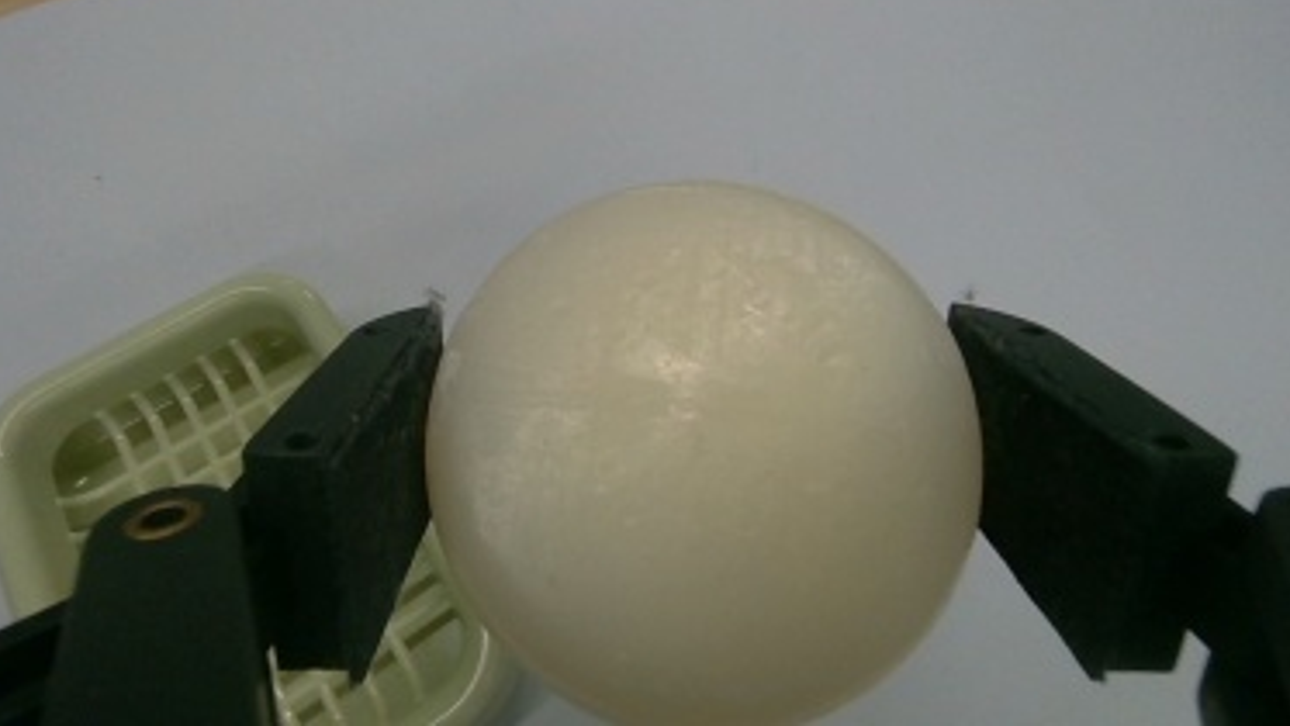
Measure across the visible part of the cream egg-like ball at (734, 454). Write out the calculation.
True size ≈ 6.1 cm
Opposite edges: (430, 454), (980, 454)
Size in pixels = 980 - 430 = 550 px
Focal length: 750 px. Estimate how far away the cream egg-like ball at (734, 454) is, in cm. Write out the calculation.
Distance from the camera = focal length × true size / size in pixels = 750 × 6.1 / 550 = 8.3 cm
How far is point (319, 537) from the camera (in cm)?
6.7
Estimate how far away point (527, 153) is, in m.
0.251
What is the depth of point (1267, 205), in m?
0.251
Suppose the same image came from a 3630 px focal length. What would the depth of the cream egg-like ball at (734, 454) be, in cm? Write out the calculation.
Distance from the camera = focal length × true size / size in pixels = 3630 × 6.1 / 550 = 40.3 cm
